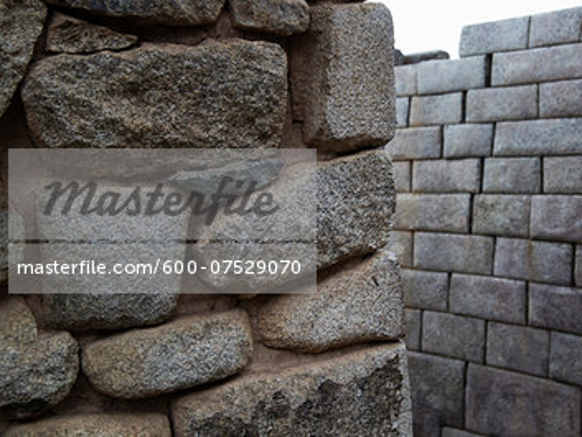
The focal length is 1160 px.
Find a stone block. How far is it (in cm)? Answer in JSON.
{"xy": [345, 76], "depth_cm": 203.1}
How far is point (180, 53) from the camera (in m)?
1.87
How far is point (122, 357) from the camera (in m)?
1.81
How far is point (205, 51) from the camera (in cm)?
189.3
